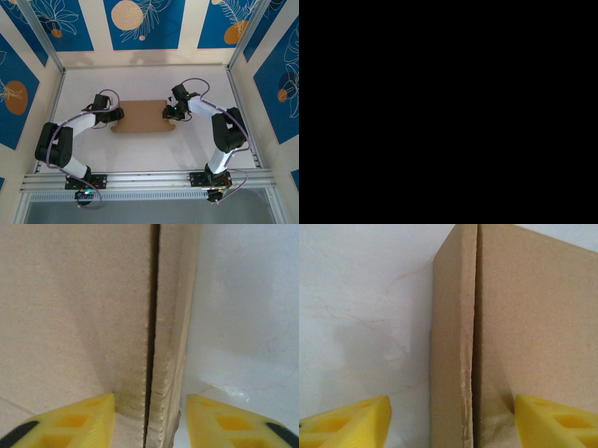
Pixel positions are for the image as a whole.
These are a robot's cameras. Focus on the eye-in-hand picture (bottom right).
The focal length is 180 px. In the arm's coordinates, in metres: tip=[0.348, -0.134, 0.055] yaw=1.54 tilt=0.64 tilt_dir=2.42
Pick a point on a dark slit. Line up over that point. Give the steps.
Dark slit: at (476, 317)
Where the gripper would land: (451, 404)
Gap right in the image ≈ 0.008 m
Gap up in the image ≈ 0.043 m
Image right, in the arm's axes = (cos(yaw), sin(yaw)) = (cos(1.54), sin(1.54)) = (0.031, 1.000)
Image up, in the arm's axes = (-sin(yaw), cos(yaw)) = (-1.000, 0.031)
Move = gap right · image right + gap up · image up = 0.008 · (0.031, 1.000) + 0.043 · (-1.000, 0.031) = (-0.043, 0.009) m
New position = tip + move = (0.348, -0.134) + (-0.043, 0.009) = (0.305, -0.125) m
Distance to move = √((-0.043)² + 0.009²) = 0.044 m
Already lined up (within 0.02 m)? 0.044 ≥ 0.02, so no
